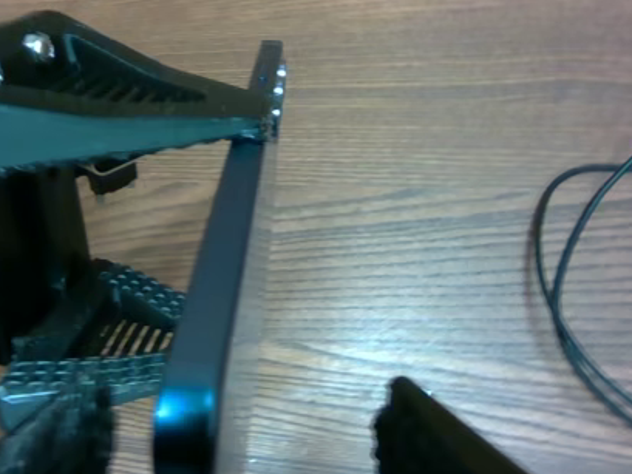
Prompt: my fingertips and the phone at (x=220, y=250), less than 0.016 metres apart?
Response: No

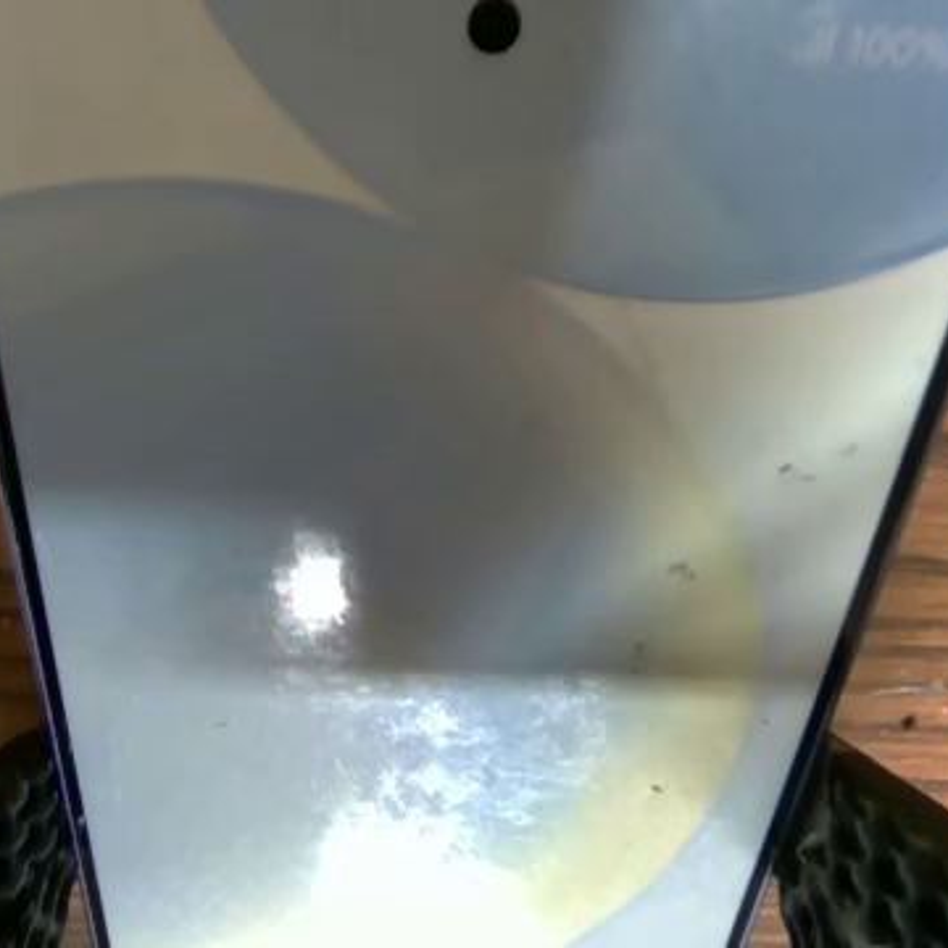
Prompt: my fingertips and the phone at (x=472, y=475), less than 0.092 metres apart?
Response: Yes

